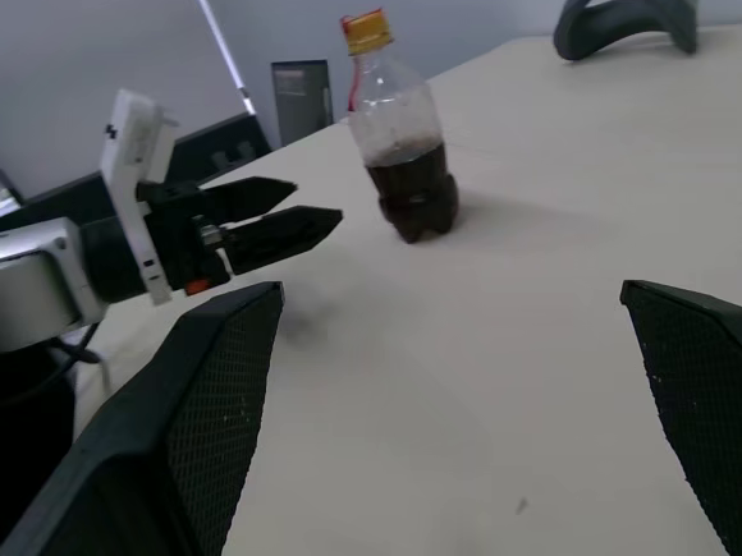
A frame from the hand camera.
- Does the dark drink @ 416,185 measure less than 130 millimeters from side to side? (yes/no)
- Yes
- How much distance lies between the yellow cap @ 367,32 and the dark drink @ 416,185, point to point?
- Approximately 109 millimeters.
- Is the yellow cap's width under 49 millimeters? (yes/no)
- Yes
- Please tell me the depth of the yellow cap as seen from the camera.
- Estimated at 336 millimeters.
